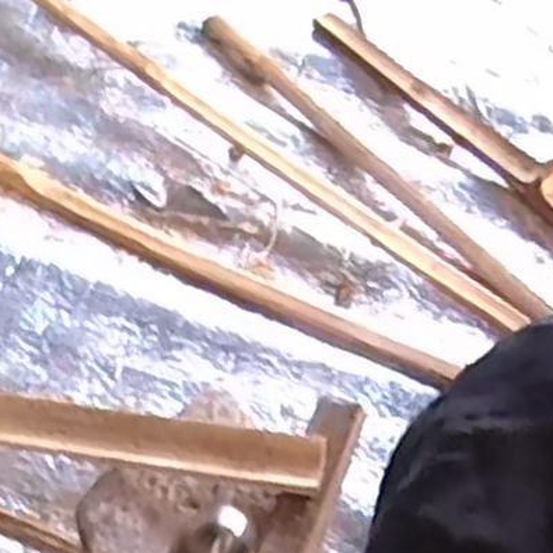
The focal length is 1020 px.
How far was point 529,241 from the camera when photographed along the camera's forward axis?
0.791 meters

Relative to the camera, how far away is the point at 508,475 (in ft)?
1.643

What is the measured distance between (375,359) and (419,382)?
0.111 feet

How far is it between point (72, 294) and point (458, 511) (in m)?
0.350

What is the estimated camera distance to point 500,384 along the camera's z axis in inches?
21.42

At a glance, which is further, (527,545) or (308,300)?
(308,300)

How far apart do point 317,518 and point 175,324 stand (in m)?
0.232

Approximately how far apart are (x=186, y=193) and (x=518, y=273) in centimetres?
26.1

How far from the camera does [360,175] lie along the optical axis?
0.826 m

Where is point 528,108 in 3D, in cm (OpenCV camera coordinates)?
(21.9, -14.6, 88.6)

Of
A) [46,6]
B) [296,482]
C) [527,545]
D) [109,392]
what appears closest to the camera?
[527,545]

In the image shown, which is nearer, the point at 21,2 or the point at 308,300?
the point at 308,300

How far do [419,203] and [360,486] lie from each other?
0.247 metres

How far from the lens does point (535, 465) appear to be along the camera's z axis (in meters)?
0.501

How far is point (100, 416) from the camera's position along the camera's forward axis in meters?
0.580

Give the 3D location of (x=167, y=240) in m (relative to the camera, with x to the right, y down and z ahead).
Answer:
(-0.084, -0.028, 0.781)

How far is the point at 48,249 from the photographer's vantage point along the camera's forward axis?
766mm

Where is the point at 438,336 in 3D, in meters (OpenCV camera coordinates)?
(0.114, 0.042, 0.731)

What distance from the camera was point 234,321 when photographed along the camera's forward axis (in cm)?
73.2

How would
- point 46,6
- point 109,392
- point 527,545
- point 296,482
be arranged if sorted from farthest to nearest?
point 46,6 > point 109,392 > point 296,482 > point 527,545

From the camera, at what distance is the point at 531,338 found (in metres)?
0.557

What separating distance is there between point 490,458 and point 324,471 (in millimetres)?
88

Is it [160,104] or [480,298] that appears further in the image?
[160,104]
